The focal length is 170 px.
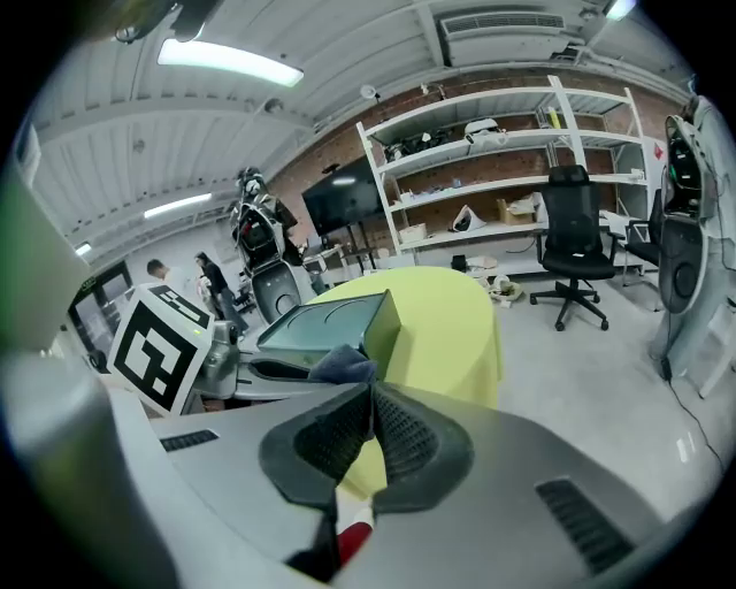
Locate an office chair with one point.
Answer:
(573, 247)

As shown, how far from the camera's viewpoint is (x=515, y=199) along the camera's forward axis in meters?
1.61

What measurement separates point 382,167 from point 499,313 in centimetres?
182.6

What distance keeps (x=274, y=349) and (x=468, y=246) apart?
8.377ft

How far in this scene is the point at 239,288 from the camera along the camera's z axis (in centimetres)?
423.9

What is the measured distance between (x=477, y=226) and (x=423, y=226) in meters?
0.60

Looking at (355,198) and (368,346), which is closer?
(368,346)

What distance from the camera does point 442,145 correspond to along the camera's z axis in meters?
1.28

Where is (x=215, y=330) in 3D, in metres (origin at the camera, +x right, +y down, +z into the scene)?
(-0.147, 0.031, 0.130)

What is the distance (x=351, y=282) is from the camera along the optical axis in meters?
0.73

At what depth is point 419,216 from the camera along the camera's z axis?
2281 millimetres

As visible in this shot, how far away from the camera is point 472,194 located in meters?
1.85

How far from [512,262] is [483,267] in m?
0.37

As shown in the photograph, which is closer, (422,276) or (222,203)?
(422,276)

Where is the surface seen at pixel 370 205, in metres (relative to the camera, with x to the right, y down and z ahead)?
(-0.014, -1.168, 2.044)

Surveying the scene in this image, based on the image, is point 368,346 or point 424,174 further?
point 424,174

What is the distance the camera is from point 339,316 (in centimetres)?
30.1

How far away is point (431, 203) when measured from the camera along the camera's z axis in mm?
2121
